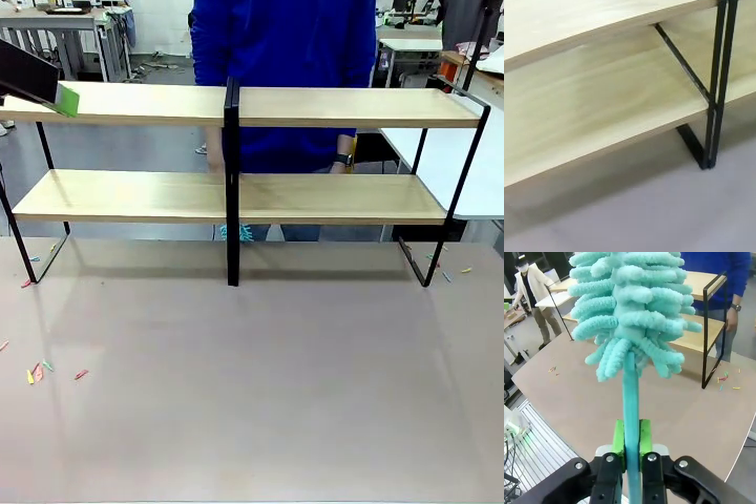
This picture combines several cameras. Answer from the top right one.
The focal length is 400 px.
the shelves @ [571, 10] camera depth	15.3 inches.
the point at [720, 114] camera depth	21.1 inches.
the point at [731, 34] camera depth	16.9 inches.
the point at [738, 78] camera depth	21.9 inches.
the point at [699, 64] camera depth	22.8 inches.
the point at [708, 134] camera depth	22.6 inches.
